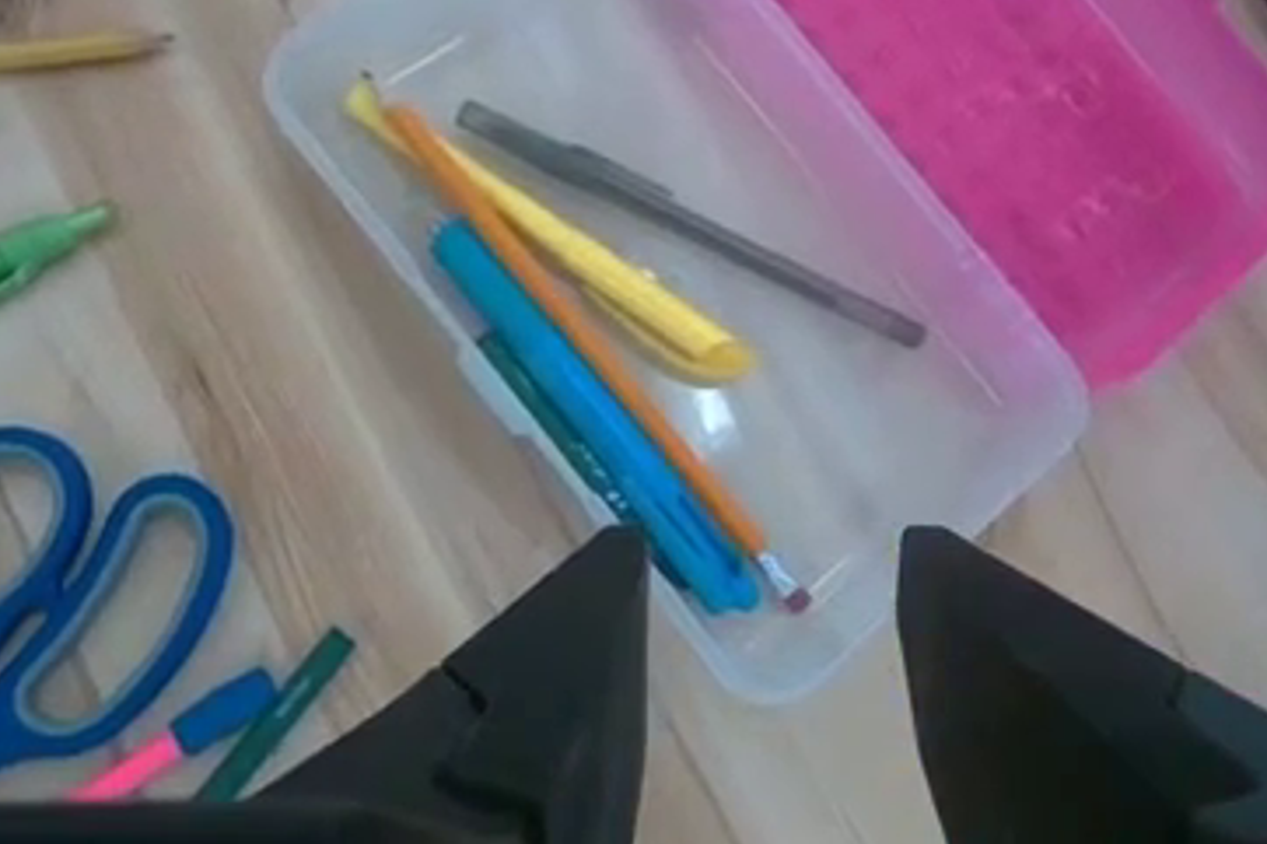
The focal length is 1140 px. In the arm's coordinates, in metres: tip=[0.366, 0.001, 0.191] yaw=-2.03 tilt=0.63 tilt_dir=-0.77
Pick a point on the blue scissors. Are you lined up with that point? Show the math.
Blue scissors: at (36, 597)
Going straight down, the gripper lands at: (538, 623)
Gap right in the image ≈ -0.122 m
Gap up in the image ≈ 0.005 m
Image right, in the arm's axes = (cos(yaw), sin(yaw)) = (cos(-2.03), sin(-2.03)) = (-0.443, -0.896)
Image up, in the arm's axes = (-sin(yaw), cos(yaw)) = (0.896, -0.443)
Move = gap right × image right + gap up × image up = -0.122 × (-0.443, -0.896) + 0.005 × (0.896, -0.443) = (0.059, 0.107) m
Target = tip + move = (0.366, 0.001) + (0.059, 0.107) = (0.425, 0.108) m
Length of the move = √(0.059² + 0.107²) = 0.122 m
Lined up (within 0.02 m)? 0.122 ≥ 0.02, so no
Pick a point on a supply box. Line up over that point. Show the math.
Supply box: at (841, 457)
Going straight down, the gripper lands at: (538, 623)
Gap right in the image ≈ 0.087 m
Gap up in the image ≈ 0.049 m
Image right, in the arm's axes = (cos(yaw), sin(yaw)) = (cos(-2.03), sin(-2.03)) = (-0.443, -0.896)
Image up, in the arm's axes = (-sin(yaw), cos(yaw)) = (0.896, -0.443)
Move = gap right × image right + gap up × image up = 0.087 × (-0.443, -0.896) + 0.049 × (0.896, -0.443) = (0.005, -0.100) m
Target = tip + move = (0.366, 0.001) + (0.005, -0.100) = (0.371, -0.099) m
Length of the move = √(0.005² + (-0.100)²) = 0.100 m
Already lined up (within 0.02 m)? 0.100 ≥ 0.02, so no
